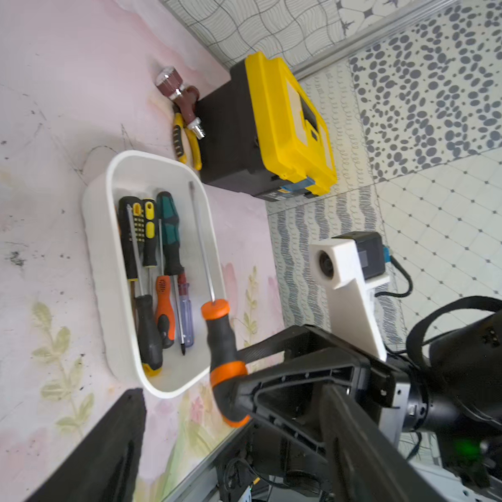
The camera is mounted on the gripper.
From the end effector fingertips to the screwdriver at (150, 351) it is 254 mm.
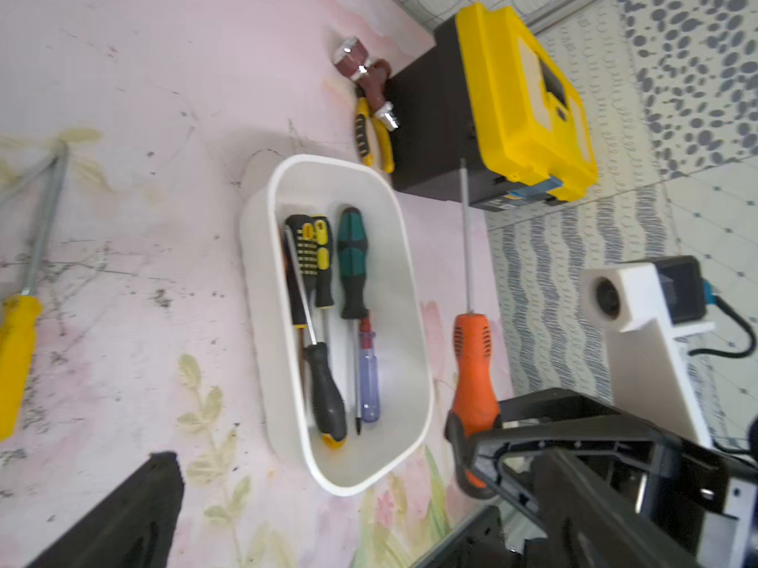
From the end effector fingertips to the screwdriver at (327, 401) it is 239 mm.
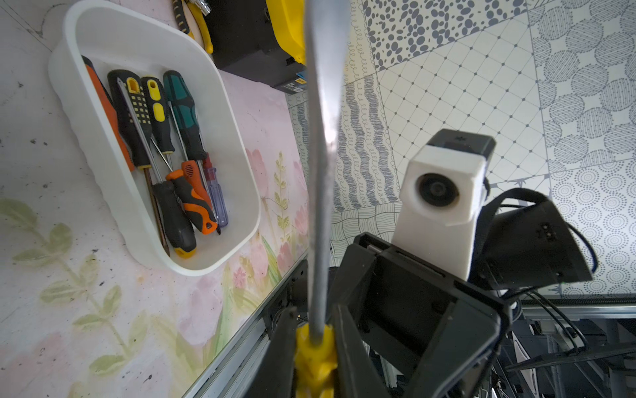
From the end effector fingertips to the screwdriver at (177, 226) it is 224 mm.
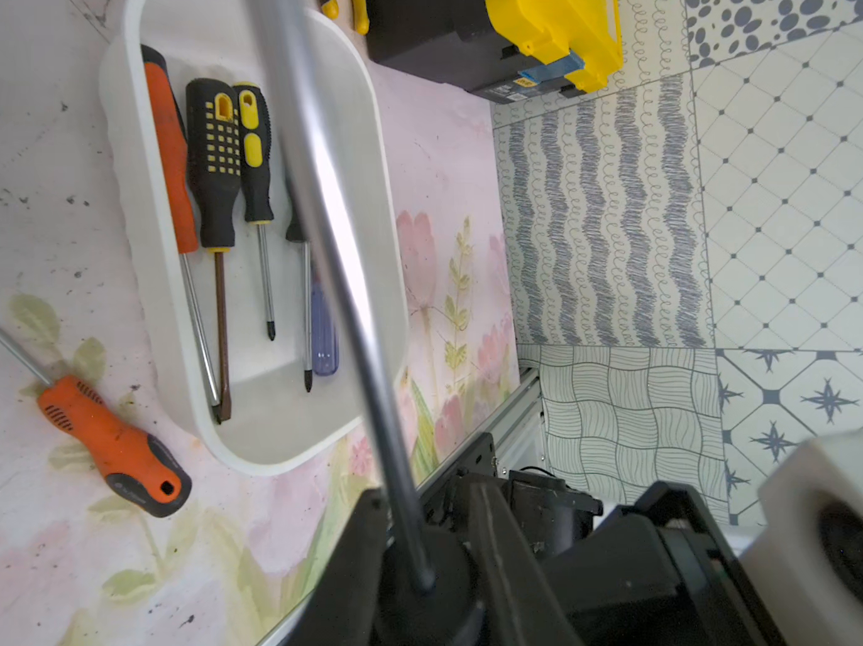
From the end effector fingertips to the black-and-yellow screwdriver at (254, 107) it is 251 mm.
